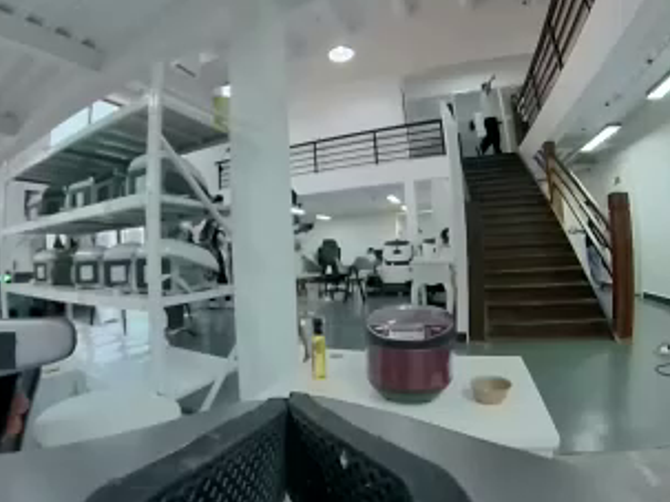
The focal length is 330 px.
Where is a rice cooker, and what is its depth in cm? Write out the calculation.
Pixel: (410, 354)
Opposite edges: (365, 352), (449, 352)
Apparent size = 449 - 365 = 84 px
Real size: about 21.7 cm
Depth = focal length * real size / apparent size = 330 * 21.7 / 84 = 85.2 cm
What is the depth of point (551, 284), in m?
3.010
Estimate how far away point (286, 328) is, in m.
1.629
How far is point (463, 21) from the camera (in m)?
6.365
